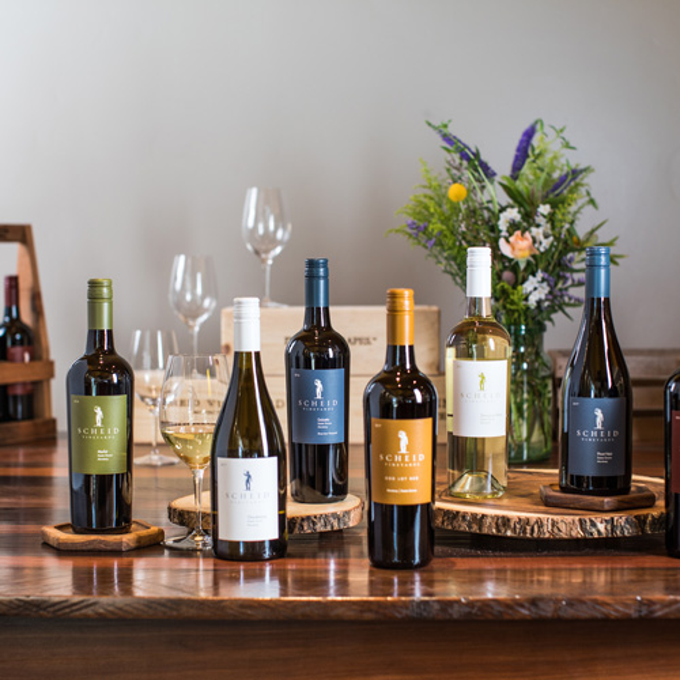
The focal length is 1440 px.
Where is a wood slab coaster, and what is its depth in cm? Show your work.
Location: (543, 518)
Endpoints: (434, 510), (663, 516)
Size in the image = sqrt((663 - 434)^2 + (516 - 510)^2) = 229 px
Real size: about 25.4 cm
Distance from the camera = focal length * real size / size in the image = 1440 * 25.4 / 229 = 159.7 cm
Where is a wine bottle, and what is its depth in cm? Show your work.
Location: (399, 446)
Endpoints: (399, 289), (399, 566)
Size in the image = 566 - 289 = 277 px
Real size: about 28.9 cm
Distance from the camera = focal length * real size / size in the image = 1440 * 28.9 / 277 = 150.2 cm
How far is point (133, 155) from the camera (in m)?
2.759
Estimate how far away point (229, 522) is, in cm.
153.6
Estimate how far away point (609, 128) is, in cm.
263.4
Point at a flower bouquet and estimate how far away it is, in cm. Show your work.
Location: (514, 250)
Endpoints: (446, 123), (547, 454)
Size in the image = sqrt((547 - 446)^2 + (454 - 123)^2) = 346 px
Real size: about 53.4 cm
Distance from the camera = focal length * real size / size in the image = 1440 * 53.4 / 346 = 222.2 cm
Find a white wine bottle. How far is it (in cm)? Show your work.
Location: (249, 456)
Endpoints: (246, 298), (249, 559)
Size in the image = sqrt((249 - 246)^2 + (559 - 298)^2) = 261 px
Real size: about 27.9 cm
Distance from the camera = focal length * real size / size in the image = 1440 * 27.9 / 261 = 153.9 cm
